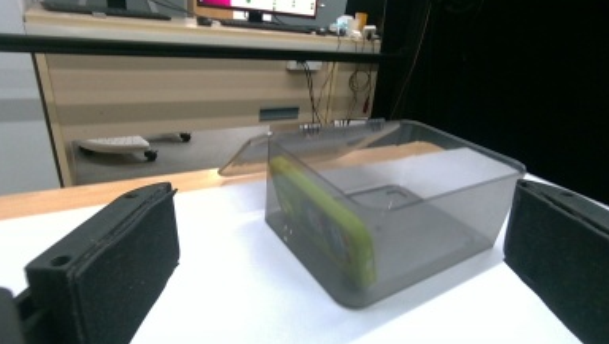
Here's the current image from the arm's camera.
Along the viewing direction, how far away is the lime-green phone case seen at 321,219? 0.29 m
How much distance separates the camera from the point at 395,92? 1.54 m
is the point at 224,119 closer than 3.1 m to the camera Yes
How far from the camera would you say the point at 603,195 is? 1.11 m
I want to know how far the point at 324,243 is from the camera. 0.29 m
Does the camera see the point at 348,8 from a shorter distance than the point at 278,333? No
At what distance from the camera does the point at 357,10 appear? 2.10 m
